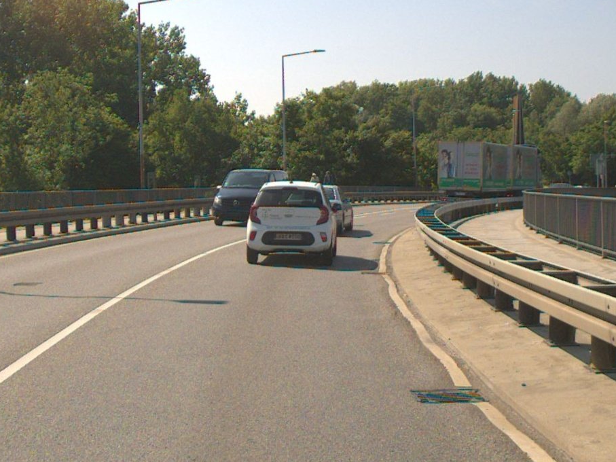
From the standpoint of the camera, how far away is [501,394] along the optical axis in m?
8.06

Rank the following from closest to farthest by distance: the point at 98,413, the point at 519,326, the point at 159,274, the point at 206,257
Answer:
the point at 98,413
the point at 519,326
the point at 159,274
the point at 206,257

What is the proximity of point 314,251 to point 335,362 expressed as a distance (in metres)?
10.7

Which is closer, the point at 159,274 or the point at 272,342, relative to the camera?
the point at 272,342

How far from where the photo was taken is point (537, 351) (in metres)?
9.22

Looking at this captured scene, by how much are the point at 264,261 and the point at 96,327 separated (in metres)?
9.37

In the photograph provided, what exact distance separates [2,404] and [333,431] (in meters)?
2.23

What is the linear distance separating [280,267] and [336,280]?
2508mm

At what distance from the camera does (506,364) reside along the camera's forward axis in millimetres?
8905

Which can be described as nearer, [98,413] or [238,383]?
[98,413]

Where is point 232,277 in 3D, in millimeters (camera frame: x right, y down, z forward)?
(-1181, 693, 17115)

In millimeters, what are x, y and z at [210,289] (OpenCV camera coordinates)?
(-1354, 776, 15143)

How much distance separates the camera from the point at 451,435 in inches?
264

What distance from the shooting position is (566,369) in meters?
8.40

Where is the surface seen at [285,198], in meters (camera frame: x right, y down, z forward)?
(-0.40, -0.56, 19.71)

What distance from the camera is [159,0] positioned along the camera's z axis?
45112 millimetres

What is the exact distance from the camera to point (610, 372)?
26.7ft

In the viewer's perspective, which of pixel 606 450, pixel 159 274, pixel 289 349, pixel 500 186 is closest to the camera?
pixel 606 450

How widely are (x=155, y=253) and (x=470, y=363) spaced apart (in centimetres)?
1368

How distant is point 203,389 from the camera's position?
7959 mm

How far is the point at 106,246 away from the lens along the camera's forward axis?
24.3m

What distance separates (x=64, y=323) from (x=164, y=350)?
2078mm
